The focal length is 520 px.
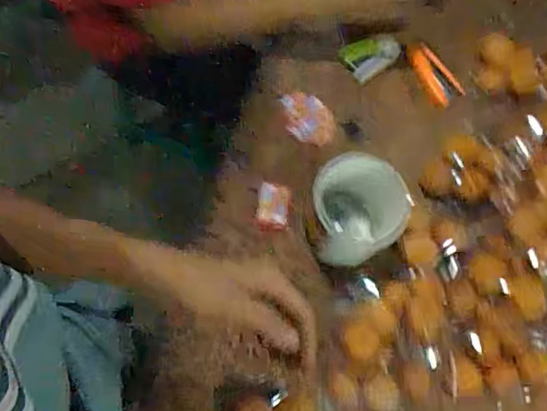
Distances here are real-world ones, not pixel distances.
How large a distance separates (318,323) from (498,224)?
10.87 inches

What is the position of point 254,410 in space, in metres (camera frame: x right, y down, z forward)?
(-0.023, 0.251, 0.642)

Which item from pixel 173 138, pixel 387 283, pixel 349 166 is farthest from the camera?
pixel 173 138

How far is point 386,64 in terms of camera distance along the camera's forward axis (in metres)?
0.812

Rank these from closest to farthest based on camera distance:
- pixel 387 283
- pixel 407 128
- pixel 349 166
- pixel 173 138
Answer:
pixel 349 166 → pixel 387 283 → pixel 173 138 → pixel 407 128

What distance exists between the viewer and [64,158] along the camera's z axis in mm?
720

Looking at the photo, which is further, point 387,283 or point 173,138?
point 173,138

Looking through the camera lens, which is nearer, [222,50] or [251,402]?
[251,402]

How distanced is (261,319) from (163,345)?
0.297 metres

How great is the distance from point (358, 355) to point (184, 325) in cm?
22.0

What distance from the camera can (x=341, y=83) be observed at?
2.695 ft

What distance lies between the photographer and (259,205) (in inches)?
28.62

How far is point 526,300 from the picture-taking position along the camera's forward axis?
0.677 m

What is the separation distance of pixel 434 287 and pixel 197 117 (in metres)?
0.416

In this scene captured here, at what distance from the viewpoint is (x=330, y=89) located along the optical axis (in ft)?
2.726

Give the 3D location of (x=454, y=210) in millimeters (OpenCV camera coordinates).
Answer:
(246, 7, 714)

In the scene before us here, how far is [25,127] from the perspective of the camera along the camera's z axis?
69.4 cm

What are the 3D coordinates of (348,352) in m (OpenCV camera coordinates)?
(0.092, 0.181, 0.642)

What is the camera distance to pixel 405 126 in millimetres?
867

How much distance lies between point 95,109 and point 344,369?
0.479m

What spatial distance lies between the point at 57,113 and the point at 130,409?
1.299 feet

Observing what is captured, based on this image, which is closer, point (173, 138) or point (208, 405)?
point (208, 405)

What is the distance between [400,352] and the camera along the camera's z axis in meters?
0.651
